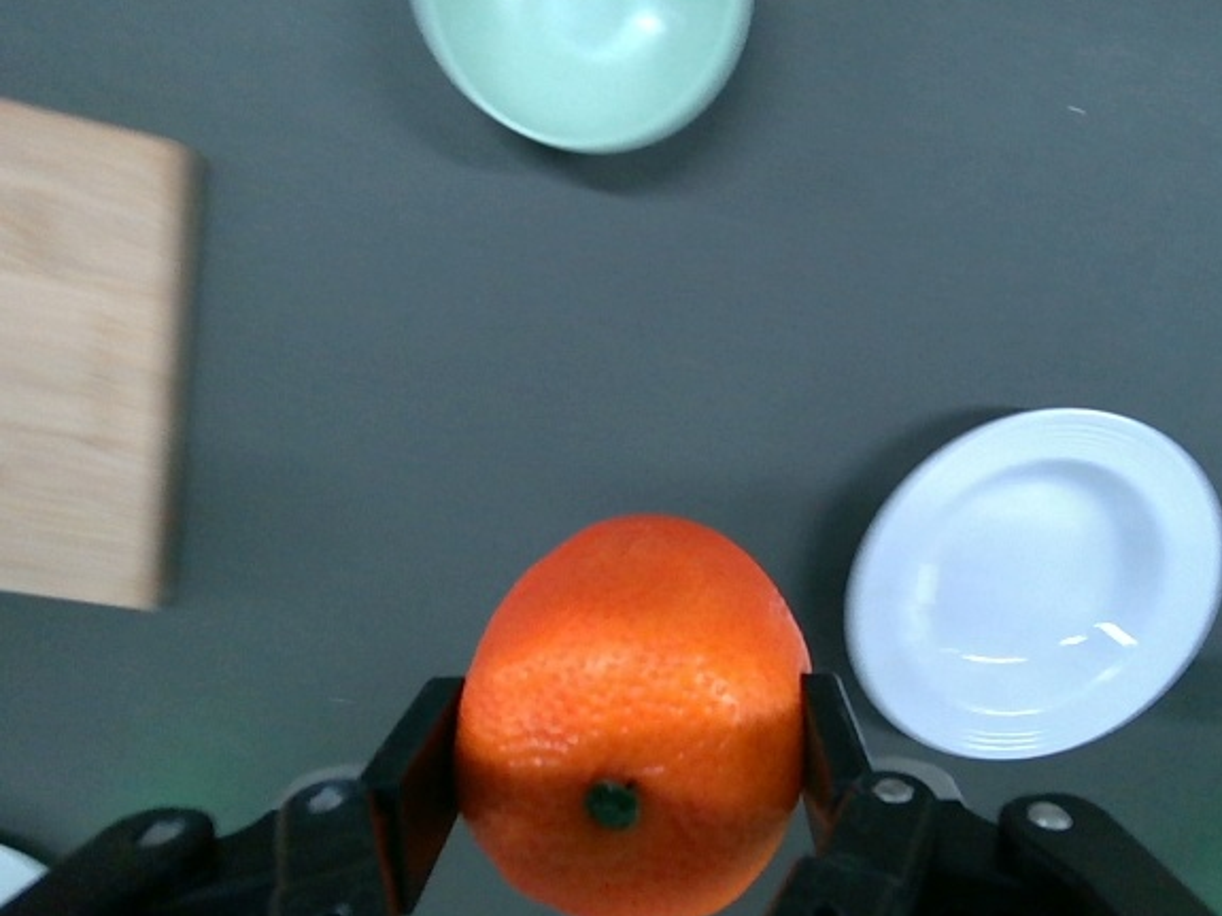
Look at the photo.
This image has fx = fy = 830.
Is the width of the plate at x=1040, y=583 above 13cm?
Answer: Yes.
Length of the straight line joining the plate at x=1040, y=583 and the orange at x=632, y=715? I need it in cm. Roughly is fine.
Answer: 42cm.
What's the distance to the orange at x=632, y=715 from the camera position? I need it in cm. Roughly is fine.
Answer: 13cm.
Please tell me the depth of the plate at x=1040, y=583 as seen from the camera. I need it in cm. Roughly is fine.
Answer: 49cm.
